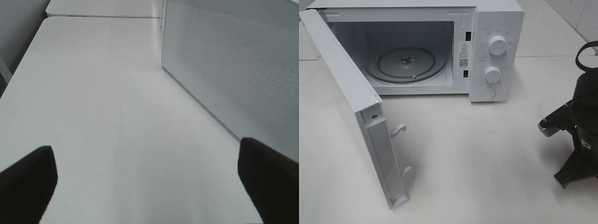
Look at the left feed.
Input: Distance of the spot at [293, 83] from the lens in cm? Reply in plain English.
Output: Around 28.7 centimeters.
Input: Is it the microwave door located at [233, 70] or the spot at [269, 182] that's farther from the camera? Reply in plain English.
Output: The microwave door located at [233, 70] is more distant.
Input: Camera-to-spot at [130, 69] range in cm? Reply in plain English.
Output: Close to 55.1 centimeters.
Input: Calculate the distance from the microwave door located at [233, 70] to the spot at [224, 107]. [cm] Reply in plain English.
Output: Roughly 8.3 centimeters.
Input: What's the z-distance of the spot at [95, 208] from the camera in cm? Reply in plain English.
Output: About 34.5 centimeters from the camera.
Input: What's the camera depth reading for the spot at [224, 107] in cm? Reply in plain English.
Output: Depth: 41.8 centimeters.
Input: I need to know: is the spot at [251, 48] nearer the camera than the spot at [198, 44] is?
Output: Yes
